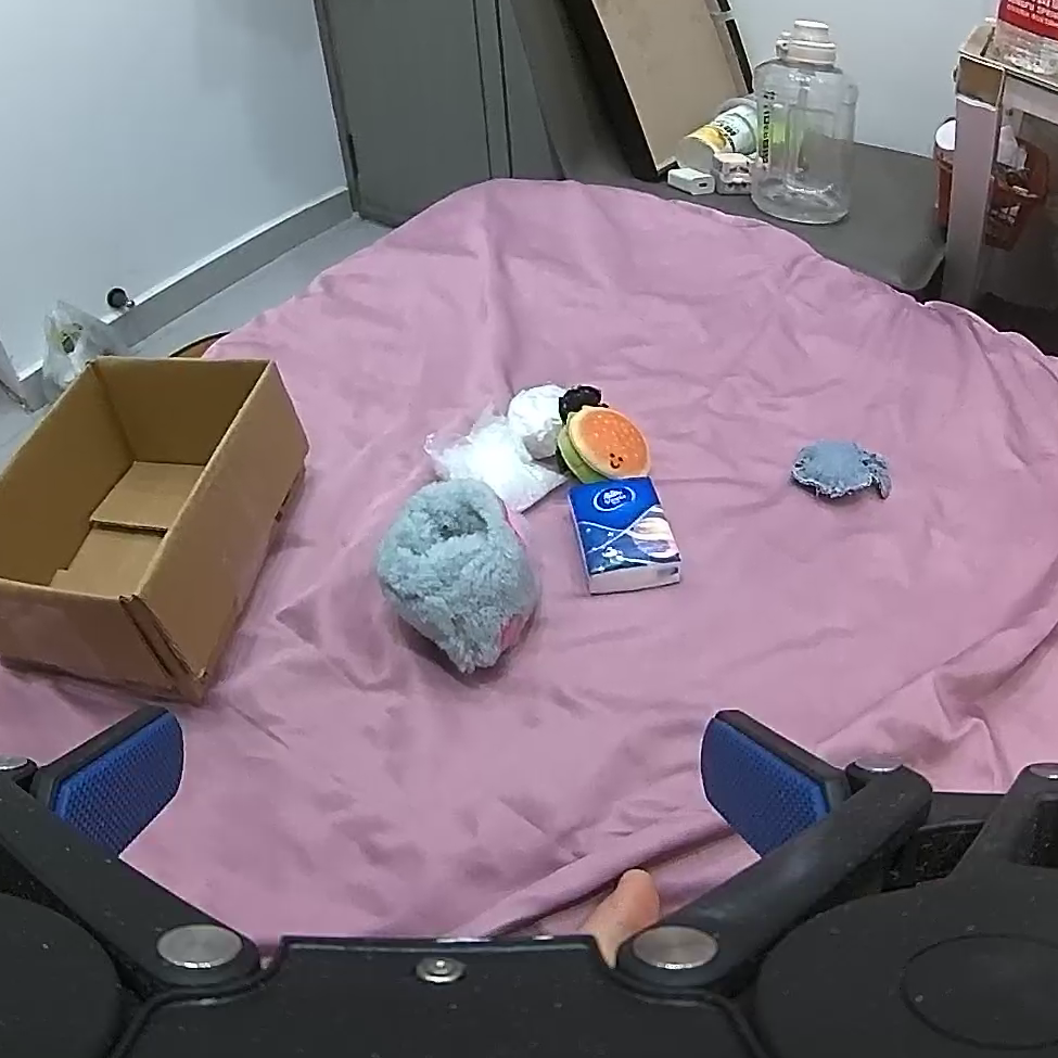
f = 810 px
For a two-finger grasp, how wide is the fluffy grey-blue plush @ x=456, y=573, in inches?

Roughly 3.2 inches.

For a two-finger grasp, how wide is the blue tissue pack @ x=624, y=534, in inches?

Roughly 2.0 inches.

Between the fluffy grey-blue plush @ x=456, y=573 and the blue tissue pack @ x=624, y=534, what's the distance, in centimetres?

approx 10.5 centimetres

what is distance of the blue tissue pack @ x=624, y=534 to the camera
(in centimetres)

That's 44.2 centimetres.

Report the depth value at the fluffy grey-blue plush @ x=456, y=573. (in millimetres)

That's 398 millimetres.

